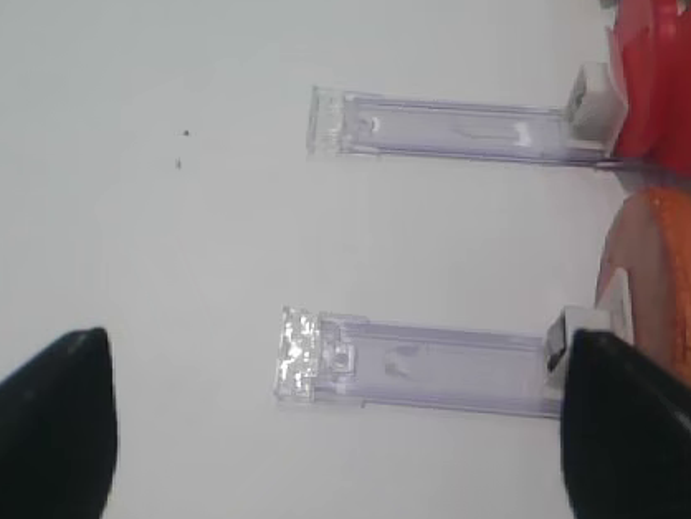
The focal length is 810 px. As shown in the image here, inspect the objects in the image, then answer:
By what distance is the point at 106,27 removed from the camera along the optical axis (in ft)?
1.443

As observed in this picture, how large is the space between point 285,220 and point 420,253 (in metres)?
0.064

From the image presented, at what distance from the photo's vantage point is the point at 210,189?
384mm

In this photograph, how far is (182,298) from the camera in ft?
1.165

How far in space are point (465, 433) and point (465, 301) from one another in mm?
57

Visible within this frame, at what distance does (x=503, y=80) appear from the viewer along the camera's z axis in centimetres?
41.7

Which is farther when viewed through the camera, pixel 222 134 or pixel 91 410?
pixel 222 134

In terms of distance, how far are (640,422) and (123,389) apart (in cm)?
27.1

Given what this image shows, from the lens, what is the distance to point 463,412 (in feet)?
1.079

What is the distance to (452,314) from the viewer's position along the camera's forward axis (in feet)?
1.150

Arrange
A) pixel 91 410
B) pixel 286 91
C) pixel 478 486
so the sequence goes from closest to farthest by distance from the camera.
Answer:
pixel 91 410 → pixel 478 486 → pixel 286 91

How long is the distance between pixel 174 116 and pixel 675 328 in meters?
0.261

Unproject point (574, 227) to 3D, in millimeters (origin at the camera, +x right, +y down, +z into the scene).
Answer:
(104, -15, 372)

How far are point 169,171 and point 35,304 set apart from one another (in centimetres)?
8.7

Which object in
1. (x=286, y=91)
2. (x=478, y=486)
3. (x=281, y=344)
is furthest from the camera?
(x=286, y=91)

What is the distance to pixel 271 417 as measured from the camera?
32.9 cm

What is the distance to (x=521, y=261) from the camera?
1.192 ft

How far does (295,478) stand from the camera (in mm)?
317

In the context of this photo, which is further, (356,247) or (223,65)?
(223,65)

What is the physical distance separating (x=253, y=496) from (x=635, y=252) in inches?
6.50

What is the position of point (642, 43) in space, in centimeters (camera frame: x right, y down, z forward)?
(12.7, -9.2, 34.2)

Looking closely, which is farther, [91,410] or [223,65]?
[223,65]

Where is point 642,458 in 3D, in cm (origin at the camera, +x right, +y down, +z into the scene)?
(3.4, 2.2, 9.6)
